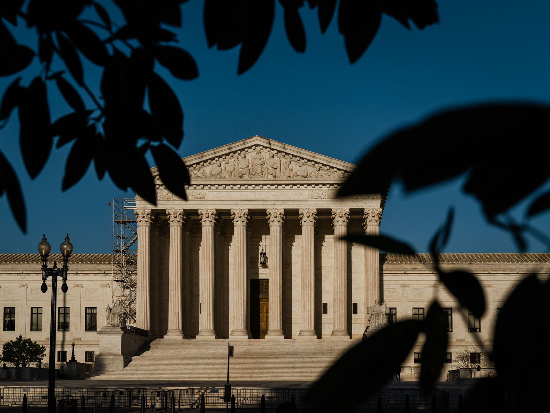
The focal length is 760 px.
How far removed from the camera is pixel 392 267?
60.5 metres

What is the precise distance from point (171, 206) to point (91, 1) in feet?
173

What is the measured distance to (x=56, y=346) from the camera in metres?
62.7

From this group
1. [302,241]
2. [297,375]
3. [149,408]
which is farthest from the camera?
[302,241]

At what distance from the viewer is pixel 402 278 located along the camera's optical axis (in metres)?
60.1

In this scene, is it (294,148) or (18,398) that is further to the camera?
(294,148)

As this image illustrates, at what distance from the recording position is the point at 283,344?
168 ft

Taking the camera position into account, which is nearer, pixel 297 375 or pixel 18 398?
pixel 18 398

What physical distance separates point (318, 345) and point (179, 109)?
4910 centimetres

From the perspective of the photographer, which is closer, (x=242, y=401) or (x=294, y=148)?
(x=242, y=401)

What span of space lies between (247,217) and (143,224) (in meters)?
7.44

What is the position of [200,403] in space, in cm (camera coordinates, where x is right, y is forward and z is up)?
(-253, 2563, -667)

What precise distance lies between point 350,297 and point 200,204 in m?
13.1

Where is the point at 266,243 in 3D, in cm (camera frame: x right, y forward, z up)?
(-69, 5853, -287)

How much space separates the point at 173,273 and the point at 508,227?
53.1 m

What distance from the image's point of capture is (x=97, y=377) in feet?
151

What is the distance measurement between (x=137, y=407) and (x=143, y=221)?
26.0 metres

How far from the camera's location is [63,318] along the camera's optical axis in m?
62.8

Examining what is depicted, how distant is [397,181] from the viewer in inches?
58.8

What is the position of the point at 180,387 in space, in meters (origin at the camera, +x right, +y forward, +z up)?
(-4.42, 35.26, -8.42)

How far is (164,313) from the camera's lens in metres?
56.5

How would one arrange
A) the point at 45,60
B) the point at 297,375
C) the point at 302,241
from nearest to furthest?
the point at 45,60, the point at 297,375, the point at 302,241

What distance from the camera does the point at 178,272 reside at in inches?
2126
